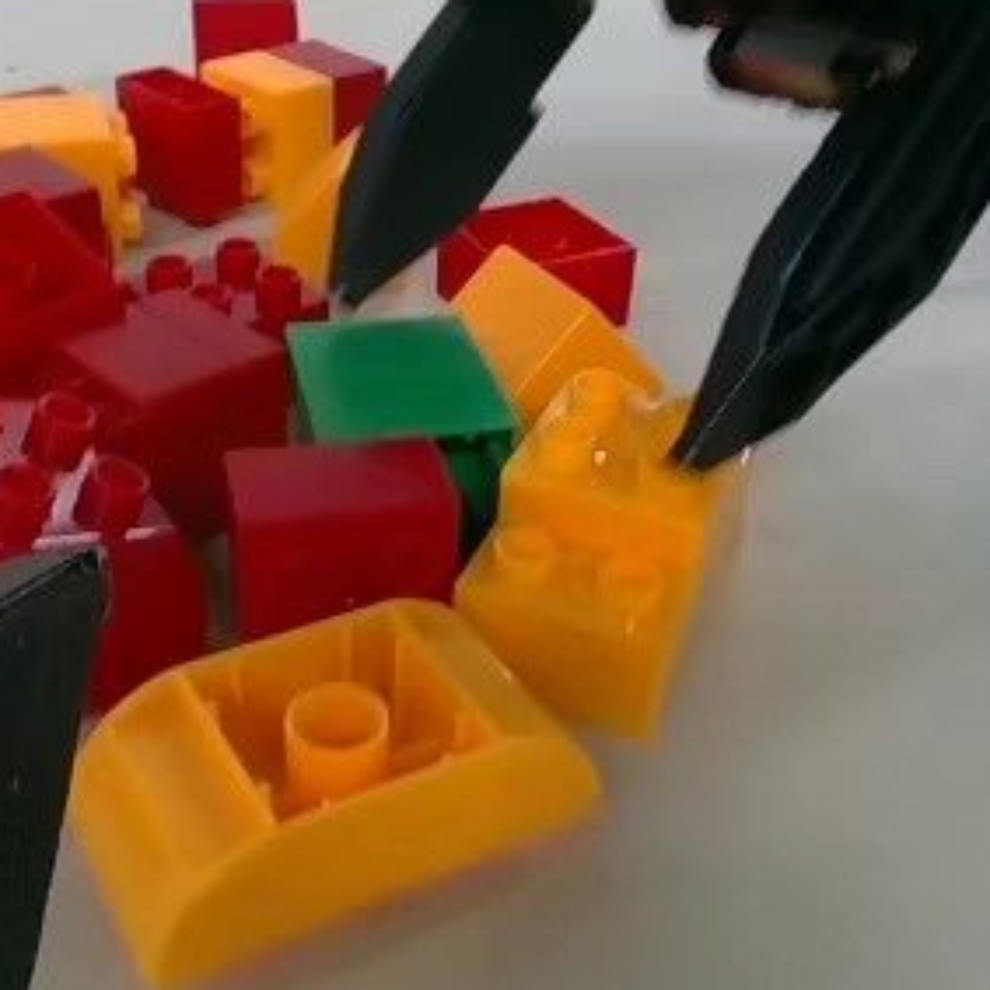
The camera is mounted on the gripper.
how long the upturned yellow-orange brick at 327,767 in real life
5.5cm
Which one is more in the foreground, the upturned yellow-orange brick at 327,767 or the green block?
The upturned yellow-orange brick
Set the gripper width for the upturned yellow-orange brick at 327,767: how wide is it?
3.4cm
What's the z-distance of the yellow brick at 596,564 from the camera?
19.2cm
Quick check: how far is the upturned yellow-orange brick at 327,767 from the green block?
7.4cm
